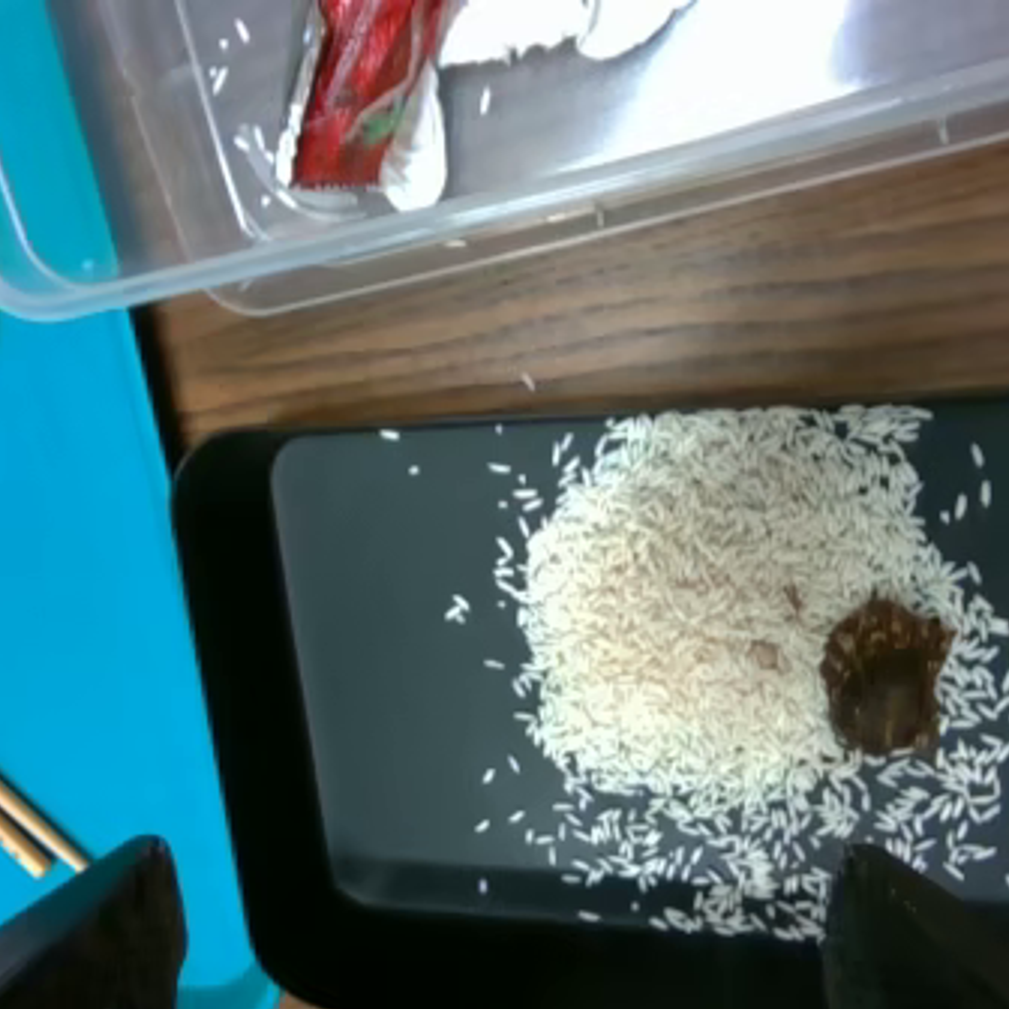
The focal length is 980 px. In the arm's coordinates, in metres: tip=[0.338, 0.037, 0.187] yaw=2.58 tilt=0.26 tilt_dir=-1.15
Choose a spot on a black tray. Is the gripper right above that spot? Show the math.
Black tray: at (337, 524)
Going straight down, the gripper lands at: (648, 474)
Offset right in the picture ≈ -0.094 m
Offset up in the picture ≈ -0.021 m
Picture right, in the arm's axes = (cos(yaw), sin(yaw)) = (cos(2.58), sin(2.58)) = (-0.846, 0.533)
Picture up, in the arm's axes = (-sin(yaw), cos(yaw)) = (-0.533, -0.846)
Move = offset right × picture right + offset up × picture up = -0.094 × (-0.846, 0.533) + (-0.021) × (-0.533, -0.846) = (0.091, -0.032) m
Goal = tip + move = (0.338, 0.037) + (0.091, -0.032) = (0.429, 0.005) m
Distance to move = √(0.091² + (-0.032)²) = 0.096 m
Lined up (within 0.02 m)? 0.096 ≥ 0.02, so no
